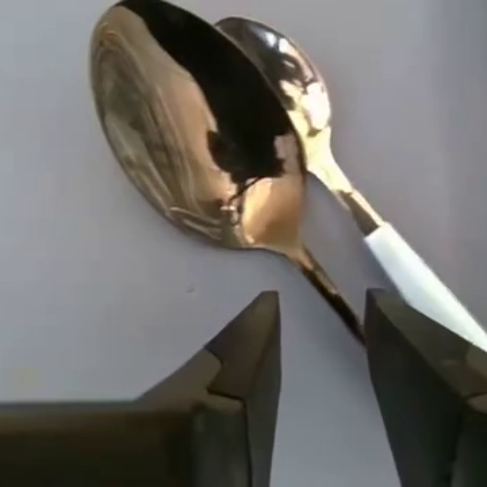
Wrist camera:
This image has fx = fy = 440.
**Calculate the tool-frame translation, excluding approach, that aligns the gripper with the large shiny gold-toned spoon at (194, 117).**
left: 0.028 m, then up: 0.048 m

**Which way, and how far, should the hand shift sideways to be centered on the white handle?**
right: 0.028 m

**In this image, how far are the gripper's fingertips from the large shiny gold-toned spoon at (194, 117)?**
0.056 m

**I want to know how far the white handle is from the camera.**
0.112 m

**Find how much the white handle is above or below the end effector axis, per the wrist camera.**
up: 0.006 m

